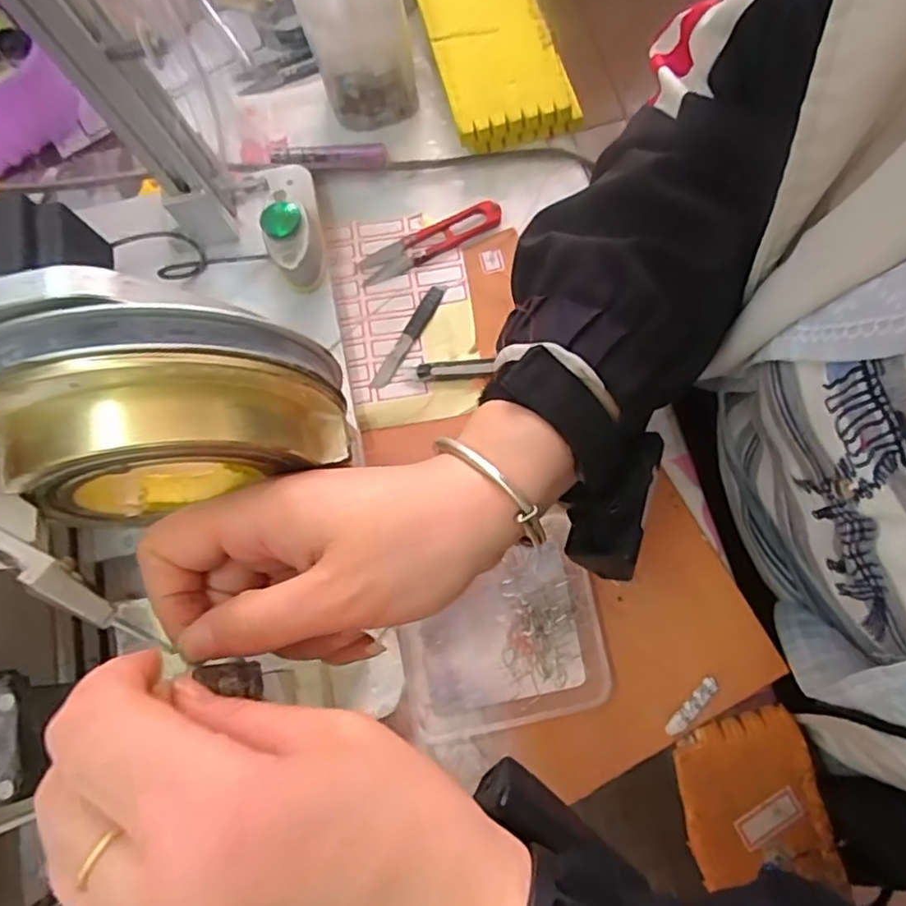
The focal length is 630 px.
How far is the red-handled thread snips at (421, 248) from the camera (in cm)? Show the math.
Edges: (365, 279), (502, 211)
Physical size across the view ≈ 10.1 cm
Size in pixels = √((502 − 365)² + (279 − 211)²) = 153 px
Distance = focal length × physical size / size in pixels = 630 × 10.1 / 153 = 41.6 cm
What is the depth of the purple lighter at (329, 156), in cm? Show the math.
Edges: (269, 156), (388, 156)
Physical size across the view ≈ 8.1 cm
Size in pixels = 388 − 269 = 119 px
Distance = focal length × physical size / size in pixels = 630 × 8.1 / 119 = 42.9 cm
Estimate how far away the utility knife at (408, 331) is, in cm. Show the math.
Edges: (441, 286), (376, 389)
Physical size across the view ≈ 7.6 cm
Size in pixels = √((441 − 376)² + (389 − 286)²) = 122 px
Distance = focal length × physical size / size in pixels = 630 × 7.6 / 122 = 39.2 cm
